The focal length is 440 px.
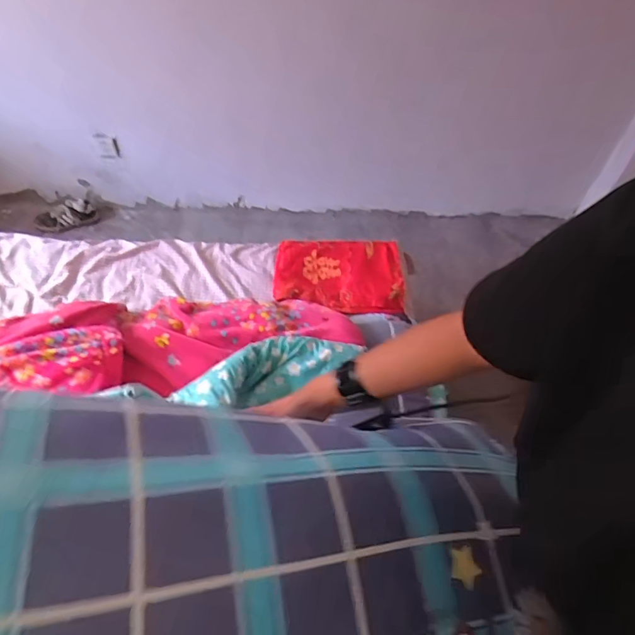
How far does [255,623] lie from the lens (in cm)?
30.6

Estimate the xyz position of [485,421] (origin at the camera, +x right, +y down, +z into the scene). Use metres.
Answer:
(0.232, 0.143, 0.615)

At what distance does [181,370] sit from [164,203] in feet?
4.561

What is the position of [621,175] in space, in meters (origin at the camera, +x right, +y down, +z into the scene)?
(1.252, -0.585, 1.830)

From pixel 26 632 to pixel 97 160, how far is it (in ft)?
6.372

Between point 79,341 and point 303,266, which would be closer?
point 79,341

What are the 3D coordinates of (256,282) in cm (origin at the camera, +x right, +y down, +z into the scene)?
(-16.8, -9.7, 123.0)

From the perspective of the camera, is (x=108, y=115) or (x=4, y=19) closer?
(x=4, y=19)

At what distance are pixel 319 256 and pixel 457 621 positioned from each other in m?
0.998

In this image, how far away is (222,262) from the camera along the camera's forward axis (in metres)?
1.280

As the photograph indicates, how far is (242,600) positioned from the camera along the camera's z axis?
311mm

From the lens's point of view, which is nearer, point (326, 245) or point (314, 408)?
point (314, 408)

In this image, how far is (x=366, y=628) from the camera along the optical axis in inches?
13.24

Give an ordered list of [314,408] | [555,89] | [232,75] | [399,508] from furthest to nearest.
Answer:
[232,75], [555,89], [314,408], [399,508]

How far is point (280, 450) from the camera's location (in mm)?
499

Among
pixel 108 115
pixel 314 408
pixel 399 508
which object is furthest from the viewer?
pixel 108 115

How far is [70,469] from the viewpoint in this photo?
318 mm

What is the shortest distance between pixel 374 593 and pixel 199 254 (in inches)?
41.62

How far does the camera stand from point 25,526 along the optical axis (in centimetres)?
28.6

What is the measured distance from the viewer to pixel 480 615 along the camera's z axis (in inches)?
15.10

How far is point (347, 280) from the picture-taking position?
48.50 inches

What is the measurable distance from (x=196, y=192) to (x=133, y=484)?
6.089 feet

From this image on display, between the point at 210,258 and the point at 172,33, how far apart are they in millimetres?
651
